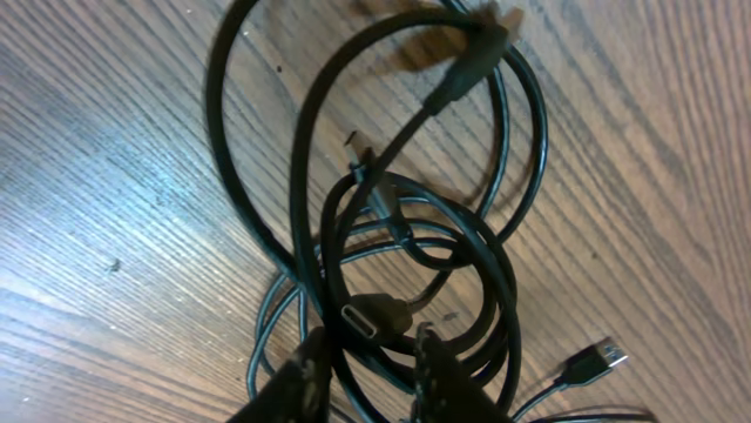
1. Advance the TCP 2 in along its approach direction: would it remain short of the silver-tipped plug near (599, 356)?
yes
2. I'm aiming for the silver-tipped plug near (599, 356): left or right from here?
right
